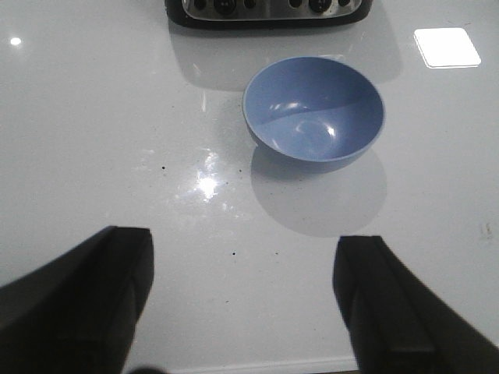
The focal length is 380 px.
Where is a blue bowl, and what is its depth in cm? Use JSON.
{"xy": [310, 108], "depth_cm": 42.5}
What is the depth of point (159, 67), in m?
0.473
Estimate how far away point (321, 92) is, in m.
0.418
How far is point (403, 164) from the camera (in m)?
0.396
